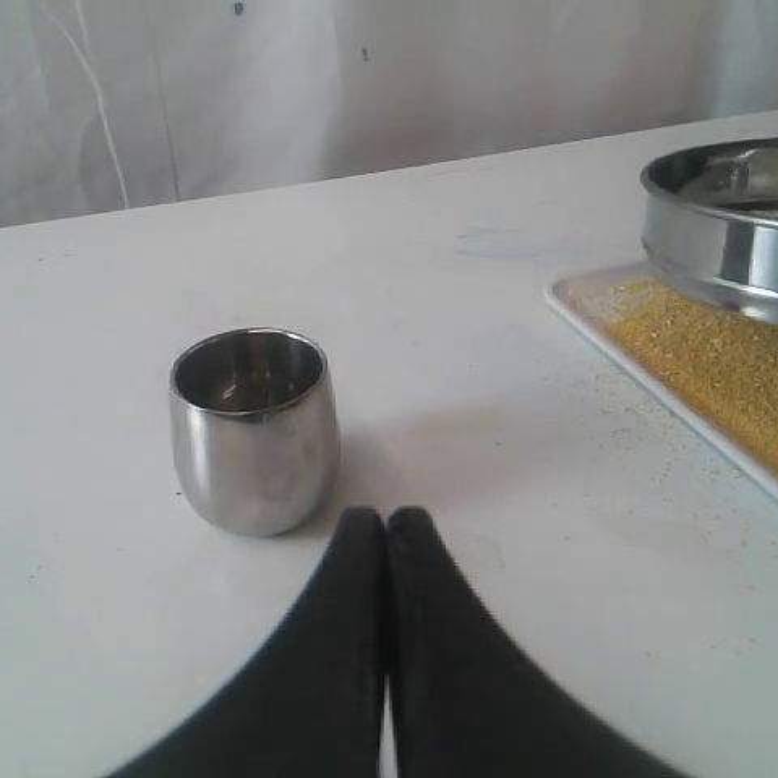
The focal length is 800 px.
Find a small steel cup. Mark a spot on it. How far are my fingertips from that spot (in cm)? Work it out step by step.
Where the fingertips would meet: pixel (384, 565), depth ≈ 12.0 cm
Small steel cup: pixel (253, 427), depth ≈ 31.2 cm
Ahead = object depth − fingertip depth = 31.2 − 12.0 = 19.2 cm
Right of the fingertips ≈ -4.9 cm
Down from the fingertips ≈ -0.3 cm
Distance = √(ahead² + right² + down²) = √(19.2² + (-4.9)² + (-0.3)²) = 19.8 cm
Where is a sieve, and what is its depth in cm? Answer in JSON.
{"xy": [765, 250], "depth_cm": 30.8}
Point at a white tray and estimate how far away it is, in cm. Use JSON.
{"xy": [701, 423], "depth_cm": 41.5}
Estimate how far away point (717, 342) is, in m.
0.49
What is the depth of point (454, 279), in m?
0.57
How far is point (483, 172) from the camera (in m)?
0.77
